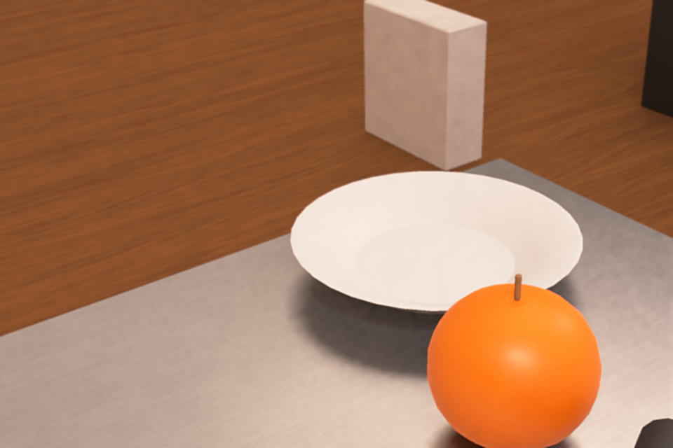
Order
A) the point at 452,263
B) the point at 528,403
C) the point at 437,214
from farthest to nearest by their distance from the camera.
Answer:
the point at 437,214 > the point at 452,263 > the point at 528,403

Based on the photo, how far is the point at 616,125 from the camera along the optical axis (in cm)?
301.4

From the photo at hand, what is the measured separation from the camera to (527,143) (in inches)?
115.02

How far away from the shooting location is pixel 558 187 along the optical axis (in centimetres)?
62.3

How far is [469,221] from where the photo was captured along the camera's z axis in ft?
1.893

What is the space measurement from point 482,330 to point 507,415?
0.031 m

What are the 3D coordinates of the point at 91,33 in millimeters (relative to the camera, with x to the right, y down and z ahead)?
(-846, -659, 3837)

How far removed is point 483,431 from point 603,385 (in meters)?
0.083

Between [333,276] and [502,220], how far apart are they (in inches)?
4.21

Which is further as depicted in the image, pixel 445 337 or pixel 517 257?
pixel 517 257

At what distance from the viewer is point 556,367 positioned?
39.1 centimetres

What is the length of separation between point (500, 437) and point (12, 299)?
202.8cm

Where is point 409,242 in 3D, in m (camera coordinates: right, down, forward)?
(0.037, 0.009, 0.563)

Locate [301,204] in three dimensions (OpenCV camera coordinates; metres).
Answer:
(-0.083, -0.048, 2.644)

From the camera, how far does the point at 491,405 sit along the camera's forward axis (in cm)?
39.3

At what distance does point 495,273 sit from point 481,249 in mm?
24

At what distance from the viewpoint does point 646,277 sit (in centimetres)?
53.5

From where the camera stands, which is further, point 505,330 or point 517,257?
point 517,257

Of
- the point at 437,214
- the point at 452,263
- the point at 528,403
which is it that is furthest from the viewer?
the point at 437,214

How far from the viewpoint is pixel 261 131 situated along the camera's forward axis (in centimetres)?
303.9

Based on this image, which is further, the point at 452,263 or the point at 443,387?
the point at 452,263

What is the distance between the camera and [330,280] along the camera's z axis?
503 mm
